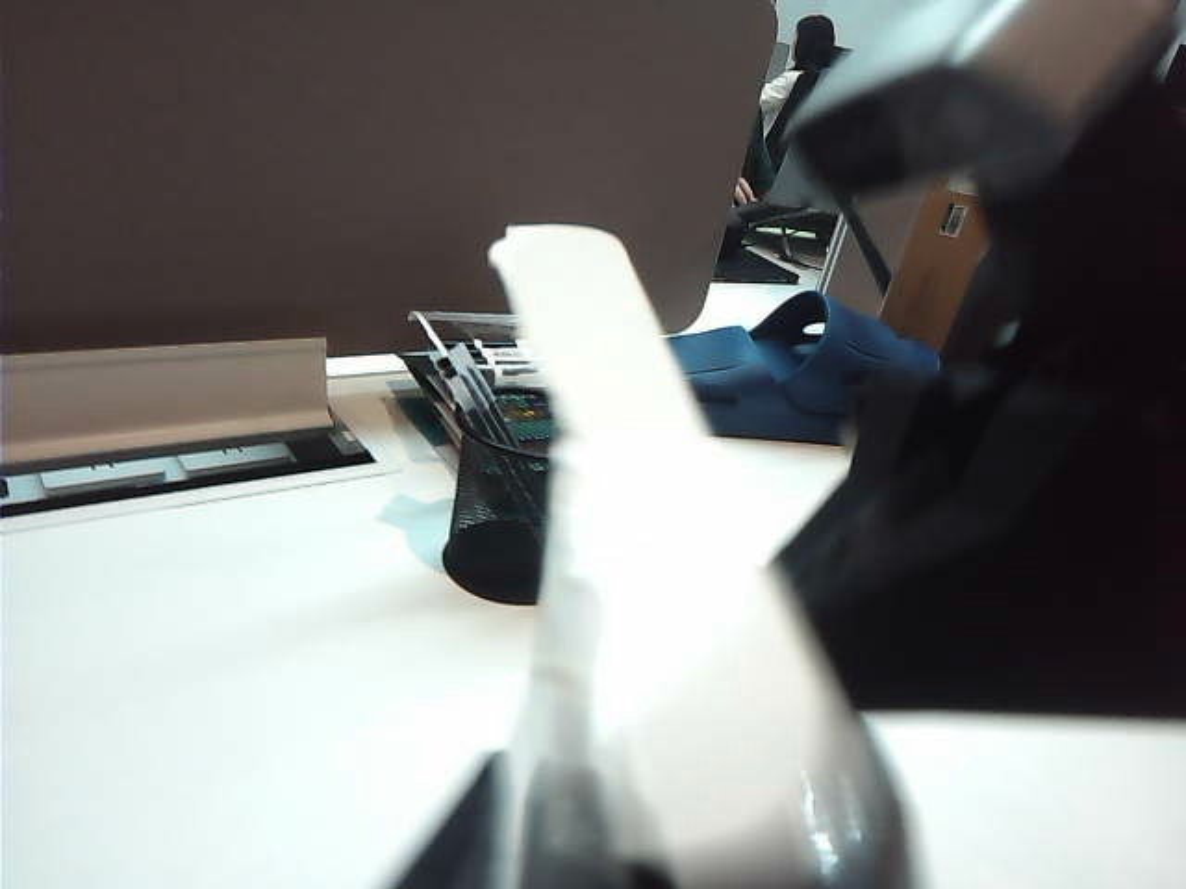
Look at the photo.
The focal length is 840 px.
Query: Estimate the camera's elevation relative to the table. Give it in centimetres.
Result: 30.7 cm
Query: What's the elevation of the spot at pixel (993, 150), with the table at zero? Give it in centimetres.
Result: 29.8 cm
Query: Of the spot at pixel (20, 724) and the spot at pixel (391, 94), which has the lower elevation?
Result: the spot at pixel (20, 724)
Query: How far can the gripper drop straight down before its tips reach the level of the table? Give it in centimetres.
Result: 23.0 cm
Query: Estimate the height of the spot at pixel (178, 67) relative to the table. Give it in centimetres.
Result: 23.0 cm
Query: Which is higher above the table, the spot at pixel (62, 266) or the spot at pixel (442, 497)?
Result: the spot at pixel (62, 266)
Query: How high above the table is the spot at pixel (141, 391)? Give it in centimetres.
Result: 2.6 cm
